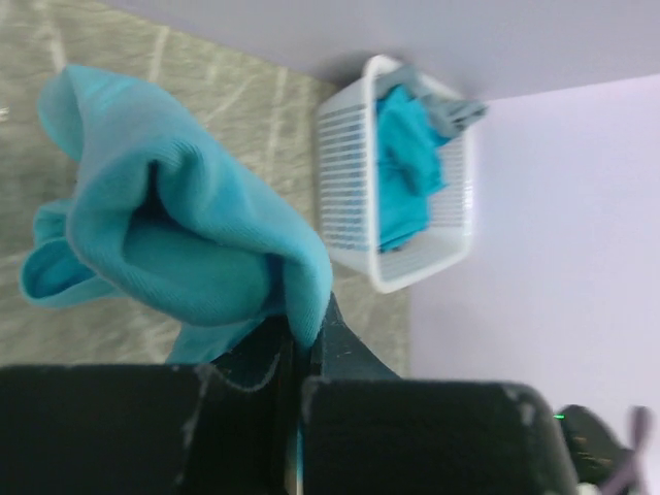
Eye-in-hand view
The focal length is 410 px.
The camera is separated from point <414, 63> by 486 mm.
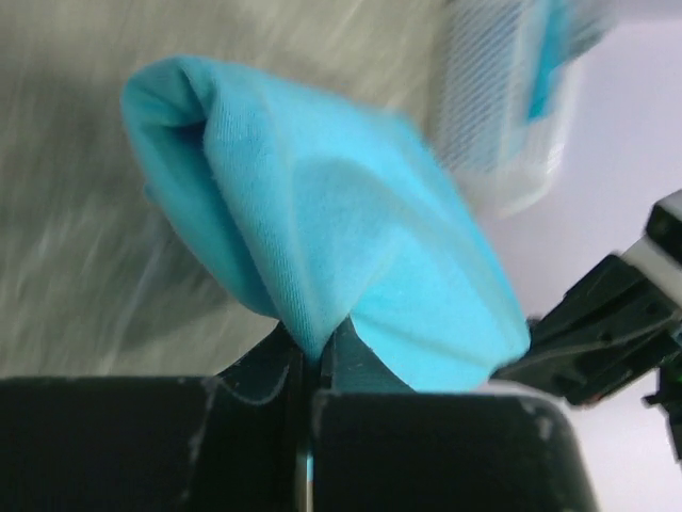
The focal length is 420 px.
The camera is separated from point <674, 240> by 276 mm.
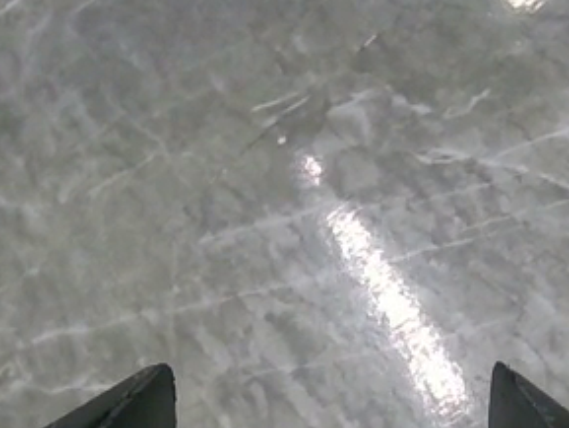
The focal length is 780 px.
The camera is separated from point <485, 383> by 270 mm.
